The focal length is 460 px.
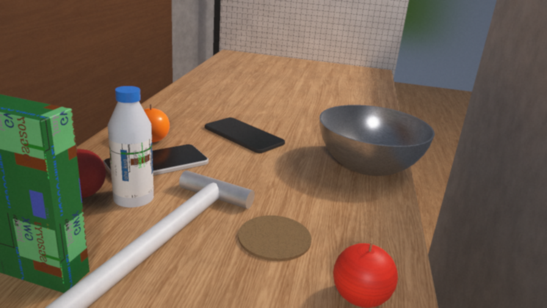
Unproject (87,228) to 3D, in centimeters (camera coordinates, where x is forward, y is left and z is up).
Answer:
(56.8, 23.1, -9.3)

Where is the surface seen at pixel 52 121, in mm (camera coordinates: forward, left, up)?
(399, 193, 28)

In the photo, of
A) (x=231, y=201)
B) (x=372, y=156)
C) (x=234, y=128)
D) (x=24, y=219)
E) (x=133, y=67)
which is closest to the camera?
(x=24, y=219)

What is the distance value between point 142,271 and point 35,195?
14.4 cm

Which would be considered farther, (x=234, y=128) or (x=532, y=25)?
(x=532, y=25)

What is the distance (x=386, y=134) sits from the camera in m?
0.852

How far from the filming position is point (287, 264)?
0.535m

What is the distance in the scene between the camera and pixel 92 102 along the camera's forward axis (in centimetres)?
115.3

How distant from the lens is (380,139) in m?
0.853

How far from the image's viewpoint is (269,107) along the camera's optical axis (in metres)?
1.041

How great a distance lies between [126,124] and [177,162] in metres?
0.172

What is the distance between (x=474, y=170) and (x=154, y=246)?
107.4cm

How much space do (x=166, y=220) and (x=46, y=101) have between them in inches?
22.99

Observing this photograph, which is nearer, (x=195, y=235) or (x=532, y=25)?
(x=195, y=235)

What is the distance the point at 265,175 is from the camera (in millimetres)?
736

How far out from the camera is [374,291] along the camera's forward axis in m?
0.450

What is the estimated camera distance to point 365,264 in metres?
0.455
